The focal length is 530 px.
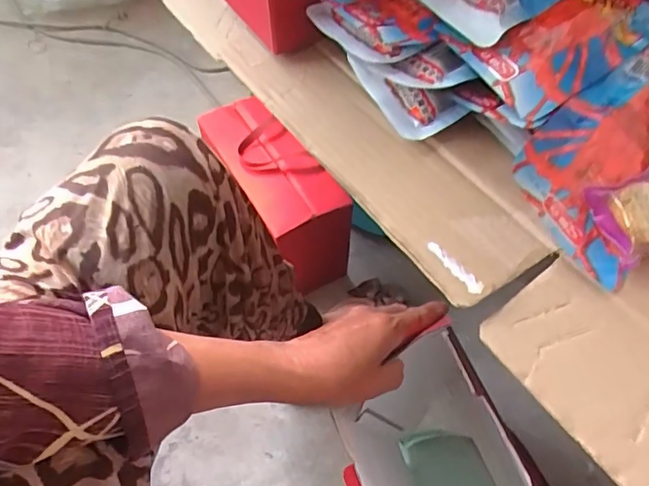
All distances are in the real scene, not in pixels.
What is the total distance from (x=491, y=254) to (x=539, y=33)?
0.161 metres

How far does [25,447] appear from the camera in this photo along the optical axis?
28.2 cm

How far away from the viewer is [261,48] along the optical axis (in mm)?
483

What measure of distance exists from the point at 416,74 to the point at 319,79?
0.095m

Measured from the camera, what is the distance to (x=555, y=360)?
320 millimetres

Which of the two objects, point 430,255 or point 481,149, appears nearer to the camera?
point 430,255

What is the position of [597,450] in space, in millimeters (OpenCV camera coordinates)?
(151, 115, 296)

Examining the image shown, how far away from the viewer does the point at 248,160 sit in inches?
29.94

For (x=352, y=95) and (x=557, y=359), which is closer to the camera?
(x=557, y=359)

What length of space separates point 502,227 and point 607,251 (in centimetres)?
6.3

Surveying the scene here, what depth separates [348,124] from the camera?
1.349 feet

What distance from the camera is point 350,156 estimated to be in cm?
39.8

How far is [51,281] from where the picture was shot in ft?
1.104

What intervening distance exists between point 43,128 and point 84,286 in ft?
3.072

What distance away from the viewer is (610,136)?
355 millimetres

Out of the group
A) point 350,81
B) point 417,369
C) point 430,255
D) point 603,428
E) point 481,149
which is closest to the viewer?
point 603,428

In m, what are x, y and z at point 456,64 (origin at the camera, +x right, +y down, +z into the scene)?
(0.092, -0.125, 0.383)

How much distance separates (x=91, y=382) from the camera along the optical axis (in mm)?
287

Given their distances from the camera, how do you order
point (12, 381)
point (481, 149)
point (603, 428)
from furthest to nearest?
point (481, 149)
point (603, 428)
point (12, 381)

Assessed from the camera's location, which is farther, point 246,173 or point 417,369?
point 246,173

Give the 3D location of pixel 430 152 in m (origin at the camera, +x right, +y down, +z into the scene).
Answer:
(0.076, -0.065, 0.390)

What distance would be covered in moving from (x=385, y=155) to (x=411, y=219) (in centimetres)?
5.6

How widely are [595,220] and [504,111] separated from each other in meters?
0.092
